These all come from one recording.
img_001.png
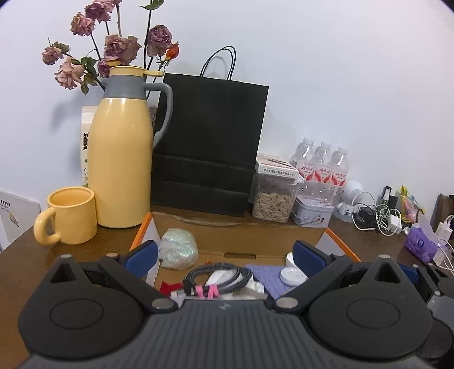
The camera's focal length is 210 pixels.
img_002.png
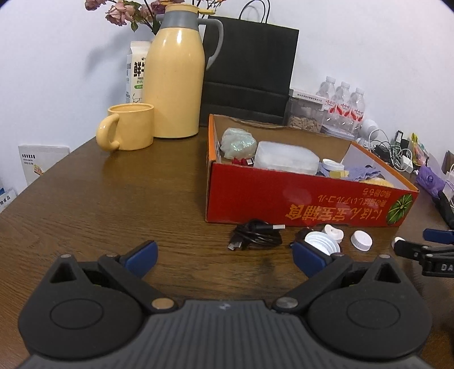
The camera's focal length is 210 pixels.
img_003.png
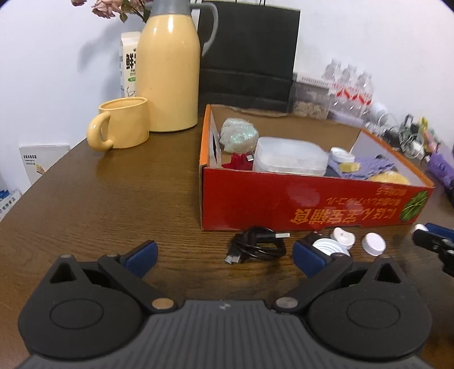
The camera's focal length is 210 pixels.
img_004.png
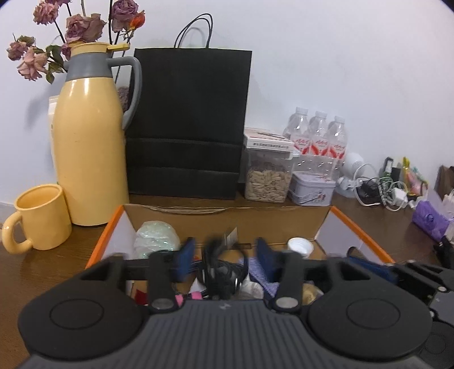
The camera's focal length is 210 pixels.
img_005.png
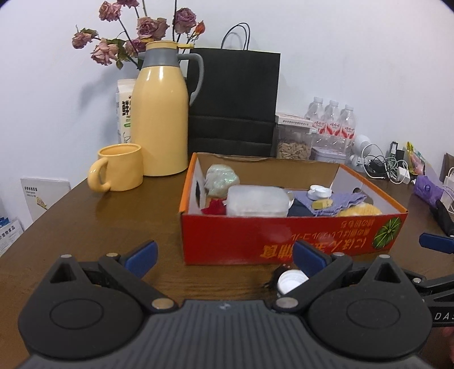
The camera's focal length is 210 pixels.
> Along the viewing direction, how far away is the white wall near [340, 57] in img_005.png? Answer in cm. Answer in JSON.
{"result_cm": 55.7}
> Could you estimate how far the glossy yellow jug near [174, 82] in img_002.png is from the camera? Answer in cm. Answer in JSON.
{"result_cm": 38.5}
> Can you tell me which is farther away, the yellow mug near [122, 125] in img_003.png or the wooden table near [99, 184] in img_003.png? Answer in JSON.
{"result": "yellow mug"}
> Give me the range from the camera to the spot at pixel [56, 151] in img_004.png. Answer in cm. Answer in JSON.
{"result_cm": 26.4}
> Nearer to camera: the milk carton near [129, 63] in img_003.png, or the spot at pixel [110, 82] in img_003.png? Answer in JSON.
{"result": "milk carton near [129, 63] in img_003.png"}
